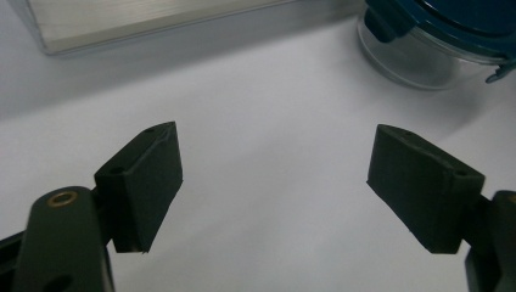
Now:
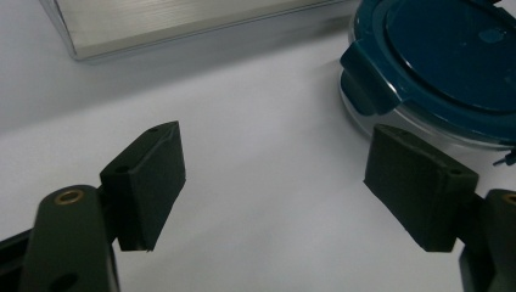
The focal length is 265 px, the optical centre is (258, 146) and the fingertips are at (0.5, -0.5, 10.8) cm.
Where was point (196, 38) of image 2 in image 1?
[175, 31]
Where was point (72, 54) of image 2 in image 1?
[42, 48]
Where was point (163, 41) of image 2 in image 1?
[140, 35]
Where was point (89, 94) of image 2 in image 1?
[62, 89]
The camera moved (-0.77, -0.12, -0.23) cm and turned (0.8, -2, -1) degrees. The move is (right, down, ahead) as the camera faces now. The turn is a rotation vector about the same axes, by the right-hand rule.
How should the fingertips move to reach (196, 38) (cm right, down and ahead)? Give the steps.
Same point in image 1: (175, 31)
Lens distortion: small
Without the rotation = (175, 31) rotated by (-0.8, 2, 1) degrees = (187, 35)
Parallax in x = 187 − 196 = -9 px, too small to triangulate
Estimated depth ≈ 24.0 cm
Right of the camera = (x − centre x) × depth ÷ focal length = (196 − 258) × 24.0 ÷ 265 = -5.6 cm
Down from the camera = (y − centre y) × depth ÷ focal length = (38 − 146) × 24.0 ÷ 265 = -9.8 cm
From the fingertips = (right, down, depth) − fingertips = (-5.6, -9.8, 24.0) − (0.5, -0.5, 10.8) = (-6.1, -9.3, 13.2) cm
Is that point where the fingertips would close? no
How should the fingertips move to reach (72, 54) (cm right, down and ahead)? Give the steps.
Same point in image 1: (42, 48)
Lens distortion: small
Without the rotation = (42, 48) rotated by (-0.8, 2, 1) degrees = (60, 51)
Parallax in x = 60 − 72 = -12 px
Pixels from centre = 60 − 258 = -198 px
Depth = (focal length × move right − pixels from centre × move ahead) ÷ parallax = (265 × (-0.77) − (-198) × (-0.23)) ÷ (-12) = (-204.05 − 45.54) ÷ (-12) = -249.59 ÷ (-12) = 20.8 cm
Right of the camera ≈ -14.8 cm
Down from the camera ≈ -7.3 cm
From the fingertips = (right, down, depth) − fingertips = (-14.8, -7.3, 20.8) − (0.5, -0.5, 10.8) = (-15.3, -6.8, 10.0) cm
Is that point where the fingertips would close? no
